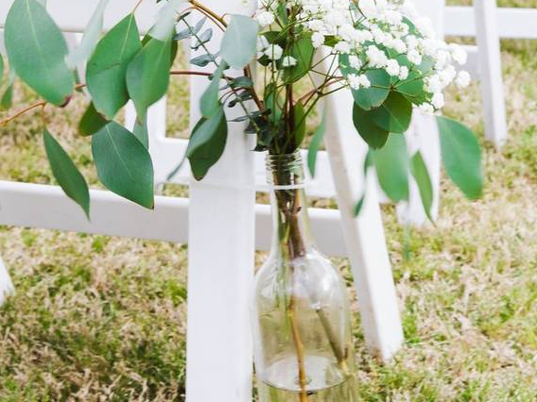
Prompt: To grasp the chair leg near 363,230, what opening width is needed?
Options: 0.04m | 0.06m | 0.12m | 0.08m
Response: 0.04m

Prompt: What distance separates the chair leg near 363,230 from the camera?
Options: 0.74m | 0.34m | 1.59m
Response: 1.59m

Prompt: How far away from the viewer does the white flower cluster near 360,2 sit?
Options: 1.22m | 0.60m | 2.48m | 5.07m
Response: 1.22m

